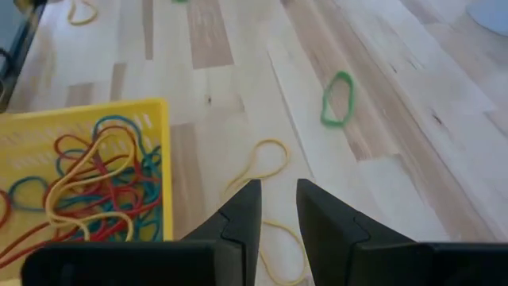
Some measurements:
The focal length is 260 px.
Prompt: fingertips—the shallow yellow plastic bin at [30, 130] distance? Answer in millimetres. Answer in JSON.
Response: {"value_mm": 191}

